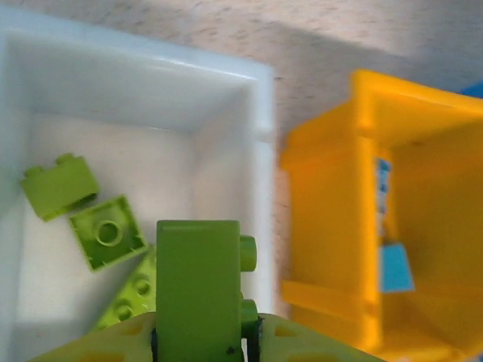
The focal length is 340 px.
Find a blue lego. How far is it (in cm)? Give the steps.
Position in the image: (397, 273)
Edge pixels: (397, 243), (397, 291)
Size in the image = 291 - 243 = 48 px
Real size ≈ 3.3 cm
Depth = focal length · real size / size in the image = 340 · 3.3 / 48 = 23.4 cm
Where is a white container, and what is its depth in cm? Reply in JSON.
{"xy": [170, 123], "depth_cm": 20.4}
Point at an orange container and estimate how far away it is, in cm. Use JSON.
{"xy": [426, 130], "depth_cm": 23.2}
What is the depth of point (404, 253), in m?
0.235
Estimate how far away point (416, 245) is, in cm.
25.3
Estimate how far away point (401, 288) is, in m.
0.234
